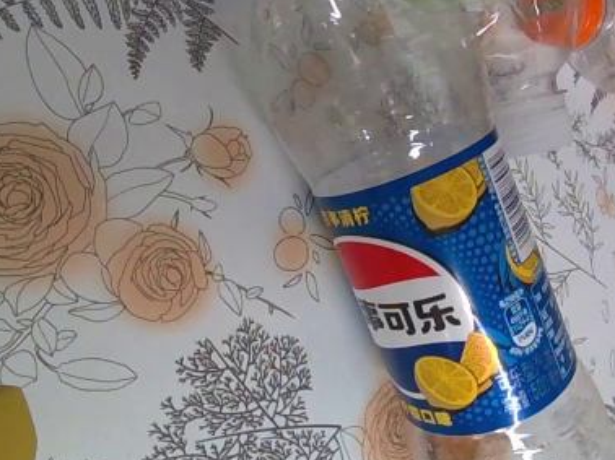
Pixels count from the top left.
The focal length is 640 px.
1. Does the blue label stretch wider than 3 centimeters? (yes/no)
Yes.
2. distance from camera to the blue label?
16.4 centimeters.
